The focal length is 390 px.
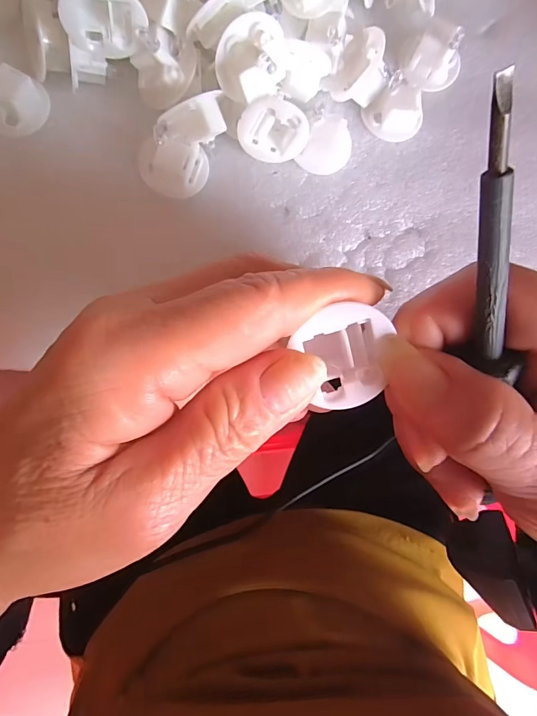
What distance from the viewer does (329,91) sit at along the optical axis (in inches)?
8.06

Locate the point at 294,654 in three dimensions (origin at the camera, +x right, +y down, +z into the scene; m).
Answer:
(0.015, 0.172, 0.229)

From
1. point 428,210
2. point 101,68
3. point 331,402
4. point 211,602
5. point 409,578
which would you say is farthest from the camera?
point 409,578

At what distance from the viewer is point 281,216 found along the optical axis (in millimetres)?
201

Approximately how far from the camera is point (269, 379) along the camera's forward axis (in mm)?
103

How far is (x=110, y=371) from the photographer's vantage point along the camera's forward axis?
0.285ft

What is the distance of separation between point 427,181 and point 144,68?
0.148m

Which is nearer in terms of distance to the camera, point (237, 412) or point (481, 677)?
point (237, 412)

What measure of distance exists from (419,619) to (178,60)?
36.2 centimetres

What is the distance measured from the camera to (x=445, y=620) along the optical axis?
29.2cm

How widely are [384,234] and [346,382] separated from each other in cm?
12.1

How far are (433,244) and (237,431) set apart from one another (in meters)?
0.164

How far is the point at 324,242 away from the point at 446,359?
11.2cm

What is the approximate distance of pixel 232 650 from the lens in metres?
0.228

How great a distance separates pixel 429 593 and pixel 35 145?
37.8 cm

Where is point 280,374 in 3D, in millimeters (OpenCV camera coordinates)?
(3, 4, 103)

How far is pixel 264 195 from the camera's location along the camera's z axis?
20.0 cm

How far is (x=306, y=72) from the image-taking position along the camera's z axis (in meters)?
0.186

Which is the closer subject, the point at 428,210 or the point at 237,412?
the point at 237,412

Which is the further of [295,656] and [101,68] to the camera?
[295,656]

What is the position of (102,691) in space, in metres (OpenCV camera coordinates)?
(-0.106, 0.214, 0.253)

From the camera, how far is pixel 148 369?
0.089 meters

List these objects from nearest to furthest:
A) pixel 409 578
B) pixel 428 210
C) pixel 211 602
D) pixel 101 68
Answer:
1. pixel 101 68
2. pixel 428 210
3. pixel 211 602
4. pixel 409 578
